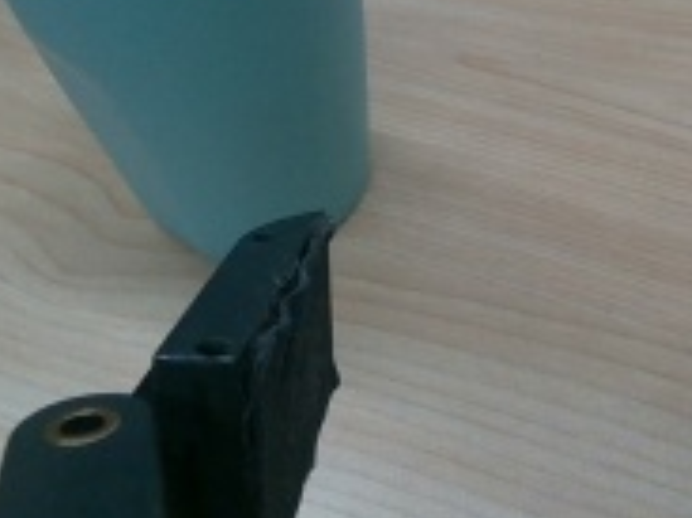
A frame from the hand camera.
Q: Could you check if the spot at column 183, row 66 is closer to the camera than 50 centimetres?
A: Yep
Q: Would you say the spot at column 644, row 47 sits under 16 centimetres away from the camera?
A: Nope
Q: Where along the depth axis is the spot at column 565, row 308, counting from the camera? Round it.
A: 22 centimetres
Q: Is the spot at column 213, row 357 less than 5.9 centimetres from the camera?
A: Nope
